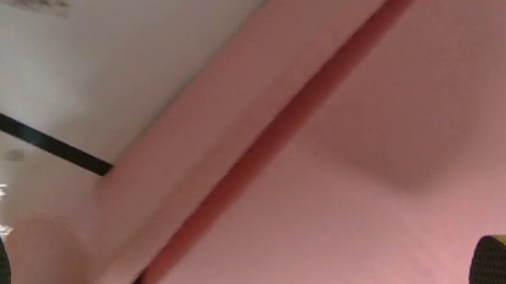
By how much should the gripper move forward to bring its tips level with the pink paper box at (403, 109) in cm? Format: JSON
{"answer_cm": 1.9}
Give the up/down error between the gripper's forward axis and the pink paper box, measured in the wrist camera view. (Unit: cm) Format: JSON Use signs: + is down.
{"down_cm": -2.2}
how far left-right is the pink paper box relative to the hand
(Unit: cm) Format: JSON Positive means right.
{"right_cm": 3.4}
